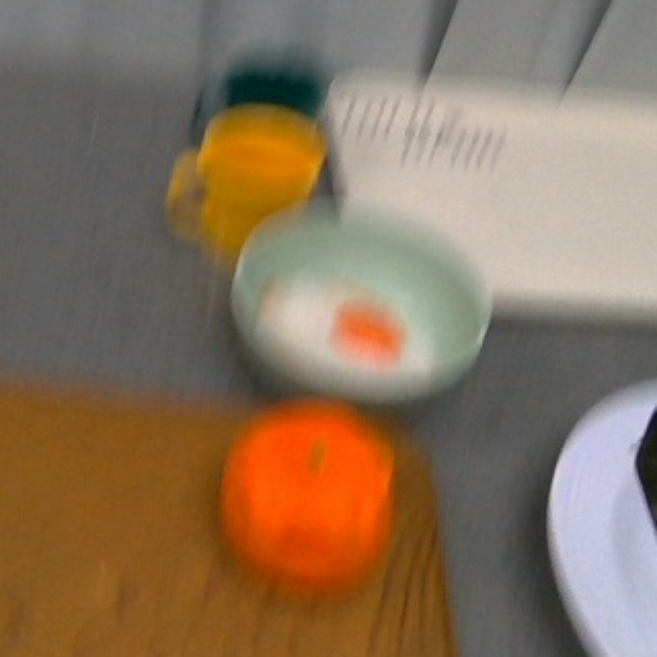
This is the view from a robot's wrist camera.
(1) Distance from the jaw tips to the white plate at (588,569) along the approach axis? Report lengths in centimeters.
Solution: 16.5 centimeters
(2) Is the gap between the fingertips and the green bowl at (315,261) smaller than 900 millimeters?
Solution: yes
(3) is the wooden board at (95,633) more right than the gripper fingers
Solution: no
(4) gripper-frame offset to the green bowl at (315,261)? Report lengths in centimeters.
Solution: 5.4 centimeters right, 16.8 centimeters down, 35.7 centimeters forward
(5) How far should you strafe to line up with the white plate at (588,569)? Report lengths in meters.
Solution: 0.154 meters right
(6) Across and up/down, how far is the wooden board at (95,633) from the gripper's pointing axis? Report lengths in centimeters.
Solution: 5.7 centimeters left, 22.5 centimeters down
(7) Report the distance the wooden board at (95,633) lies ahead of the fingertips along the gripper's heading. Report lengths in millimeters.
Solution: 141 millimeters
